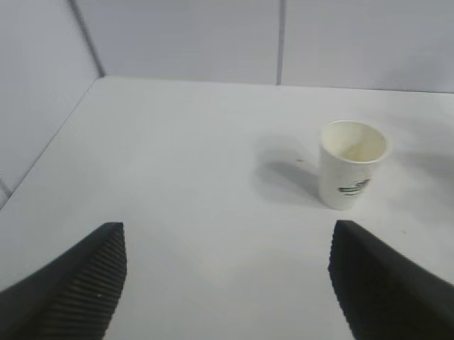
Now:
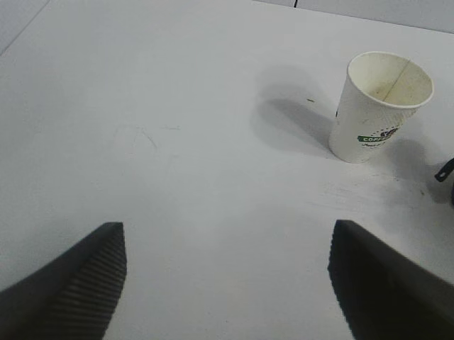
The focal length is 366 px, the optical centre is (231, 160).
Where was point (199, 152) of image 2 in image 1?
[210, 213]
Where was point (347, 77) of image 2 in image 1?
[320, 142]
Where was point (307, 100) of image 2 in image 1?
[297, 160]
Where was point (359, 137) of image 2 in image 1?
[339, 189]
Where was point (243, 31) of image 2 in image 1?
[240, 109]
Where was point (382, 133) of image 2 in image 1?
[357, 184]
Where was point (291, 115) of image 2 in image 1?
[285, 175]
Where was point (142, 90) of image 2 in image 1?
[161, 166]
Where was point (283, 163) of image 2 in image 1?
[281, 216]
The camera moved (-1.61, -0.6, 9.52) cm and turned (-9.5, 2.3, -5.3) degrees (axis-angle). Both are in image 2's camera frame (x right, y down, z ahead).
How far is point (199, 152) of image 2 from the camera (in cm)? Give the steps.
Same point in image 1: (210, 213)
Lens distortion: small
With the camera's turn undone = (210, 213) rotated by (9.5, -2.3, 5.3) degrees = (193, 149)
Disparity in x = 193 − 199 = -6 px, too small to triangulate
Depth by eye ≈ 44.9 cm
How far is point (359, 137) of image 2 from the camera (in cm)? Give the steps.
Same point in image 1: (339, 189)
Lens distortion: small
With the camera's turn undone = (339, 189) rotated by (9.5, -2.3, 5.3) degrees = (323, 137)
Disparity in x = 323 − 359 = -36 px
Pixels from centre = 323 − 231 = 92 px
Depth = (focal length × move right − pixels from centre × move ahead) ÷ disparity = (366 × (-1.61) − 92 × 9.52) ÷ (-36) = (-589.26 − 875.84) ÷ (-36) = -1465.1 ÷ (-36) = 40.7 cm
